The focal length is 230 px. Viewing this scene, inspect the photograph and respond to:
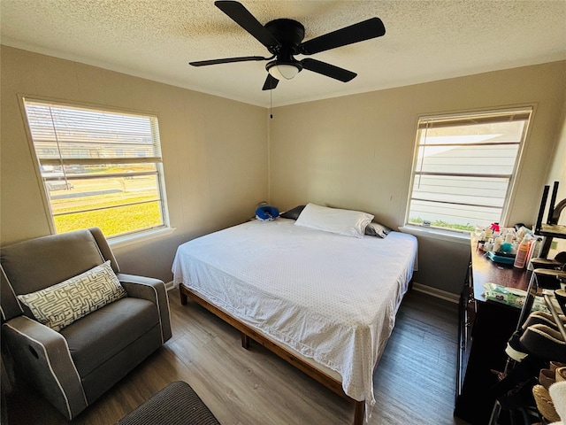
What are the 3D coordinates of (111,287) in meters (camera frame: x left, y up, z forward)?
(1.37, -0.60, 1.83)

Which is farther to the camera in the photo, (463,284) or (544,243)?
(463,284)

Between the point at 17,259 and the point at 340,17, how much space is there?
8.96 ft

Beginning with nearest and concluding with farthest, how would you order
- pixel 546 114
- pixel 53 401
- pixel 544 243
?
pixel 544 243 → pixel 53 401 → pixel 546 114

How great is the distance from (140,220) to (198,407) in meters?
2.09

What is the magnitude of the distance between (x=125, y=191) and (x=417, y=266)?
11.2 feet

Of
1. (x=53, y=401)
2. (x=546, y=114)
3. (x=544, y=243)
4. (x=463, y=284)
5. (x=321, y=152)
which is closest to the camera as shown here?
(x=544, y=243)

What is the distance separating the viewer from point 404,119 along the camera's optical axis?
259 centimetres

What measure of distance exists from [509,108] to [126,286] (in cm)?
372

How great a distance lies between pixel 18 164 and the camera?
176 centimetres

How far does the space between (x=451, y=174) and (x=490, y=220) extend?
23.6 inches

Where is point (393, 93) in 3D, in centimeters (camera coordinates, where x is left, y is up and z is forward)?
(-127, 136, 260)

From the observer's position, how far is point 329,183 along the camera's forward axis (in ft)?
10.9

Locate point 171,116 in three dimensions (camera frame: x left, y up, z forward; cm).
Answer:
(127, 109, 259)

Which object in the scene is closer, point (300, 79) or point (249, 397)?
point (249, 397)

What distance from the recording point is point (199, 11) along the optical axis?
4.40ft

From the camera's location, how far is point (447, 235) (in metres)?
2.52

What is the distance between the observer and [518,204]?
2.16 meters

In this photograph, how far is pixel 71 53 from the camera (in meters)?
1.86

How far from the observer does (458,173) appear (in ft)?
8.03

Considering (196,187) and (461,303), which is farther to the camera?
(196,187)

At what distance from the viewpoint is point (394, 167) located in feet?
8.96

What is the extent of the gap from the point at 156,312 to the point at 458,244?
9.90 ft
